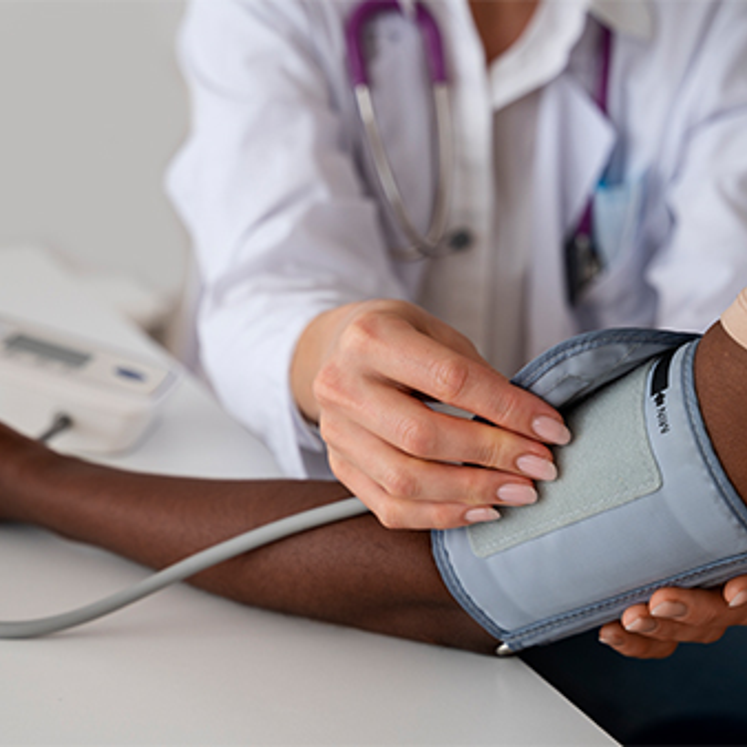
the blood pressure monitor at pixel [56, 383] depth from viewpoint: 91.8 cm
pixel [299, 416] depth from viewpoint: 84.9 cm
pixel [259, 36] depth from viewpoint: 103.1 cm
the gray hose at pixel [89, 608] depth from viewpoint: 69.8 cm
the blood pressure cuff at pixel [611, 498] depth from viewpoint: 61.1 cm
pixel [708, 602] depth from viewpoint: 64.4 cm
